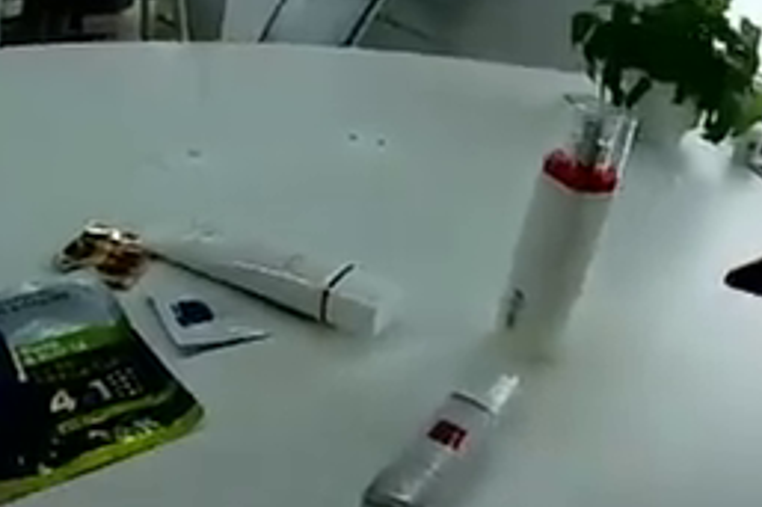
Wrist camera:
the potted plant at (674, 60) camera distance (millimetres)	978
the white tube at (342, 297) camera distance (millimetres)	376
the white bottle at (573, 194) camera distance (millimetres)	350
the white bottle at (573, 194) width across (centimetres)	4.5
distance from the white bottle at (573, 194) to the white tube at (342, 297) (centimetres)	15.0
